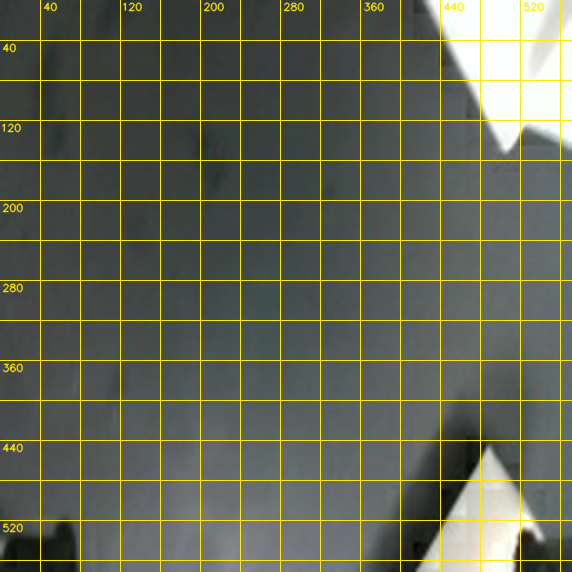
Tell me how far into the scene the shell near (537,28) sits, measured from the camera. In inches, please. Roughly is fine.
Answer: 7 in
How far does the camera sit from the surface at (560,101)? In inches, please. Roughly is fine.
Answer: 8 in
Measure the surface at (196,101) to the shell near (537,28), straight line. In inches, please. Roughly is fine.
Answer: 5 in
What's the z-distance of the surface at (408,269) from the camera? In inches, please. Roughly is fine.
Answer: 8 in
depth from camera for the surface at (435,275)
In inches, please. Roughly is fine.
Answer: 8 in
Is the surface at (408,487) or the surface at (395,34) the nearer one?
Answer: the surface at (395,34)
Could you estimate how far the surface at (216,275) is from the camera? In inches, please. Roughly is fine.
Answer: 8 in
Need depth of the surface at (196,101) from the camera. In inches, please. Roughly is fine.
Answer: 7 in
